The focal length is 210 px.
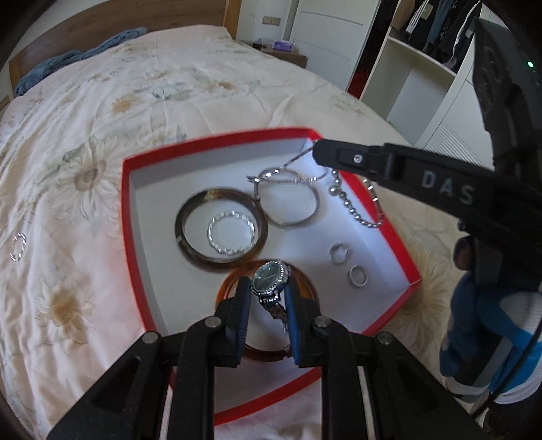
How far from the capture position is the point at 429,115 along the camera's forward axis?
1038 millimetres

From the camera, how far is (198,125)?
233 mm

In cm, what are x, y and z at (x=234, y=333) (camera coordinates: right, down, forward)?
(-1.4, 4.2, 7.5)

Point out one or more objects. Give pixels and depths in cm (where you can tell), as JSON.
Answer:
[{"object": "red box", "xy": [129, 210], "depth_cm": 13.6}, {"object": "silver watch", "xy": [269, 276], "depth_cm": 11.6}, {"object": "chain", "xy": [352, 210]}, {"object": "small silver ring", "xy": [18, 247]}, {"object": "wardrobe", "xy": [407, 78], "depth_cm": 103.4}, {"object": "beaded silver ring", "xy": [231, 234]}]

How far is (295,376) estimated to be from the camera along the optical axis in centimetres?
10.9

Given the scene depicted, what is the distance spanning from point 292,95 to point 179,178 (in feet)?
0.886

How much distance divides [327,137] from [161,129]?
0.225 metres

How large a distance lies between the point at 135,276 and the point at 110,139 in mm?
223

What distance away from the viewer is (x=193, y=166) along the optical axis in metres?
0.189

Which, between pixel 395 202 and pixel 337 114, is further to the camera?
pixel 337 114

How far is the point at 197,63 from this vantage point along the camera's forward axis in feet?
1.446

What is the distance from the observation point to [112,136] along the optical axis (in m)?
0.208

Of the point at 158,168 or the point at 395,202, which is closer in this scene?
the point at 158,168

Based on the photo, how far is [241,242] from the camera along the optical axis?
168 mm

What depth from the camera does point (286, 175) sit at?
0.220 m

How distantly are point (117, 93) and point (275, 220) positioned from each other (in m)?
0.462

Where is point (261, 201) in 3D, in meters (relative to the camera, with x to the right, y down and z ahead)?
(-0.006, -0.024, 0.195)

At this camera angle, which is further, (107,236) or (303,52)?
(303,52)
